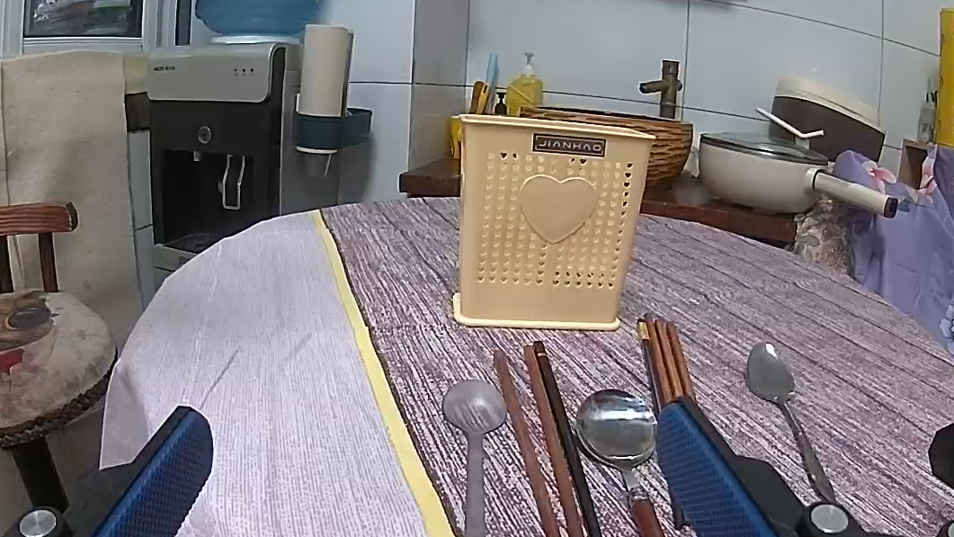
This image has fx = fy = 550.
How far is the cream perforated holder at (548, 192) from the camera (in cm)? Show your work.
Actual span ≈ 13.2 cm
Edges: (460, 219), (635, 228)
Span in the image = √((635 − 460)² + (228 − 219)²) = 175 px
Distance = focal length × actual span / span in the image = 550 × 13.2 / 175 = 41.5 cm
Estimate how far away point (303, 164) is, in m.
1.014
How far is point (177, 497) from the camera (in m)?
0.088
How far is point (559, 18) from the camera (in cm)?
134.4
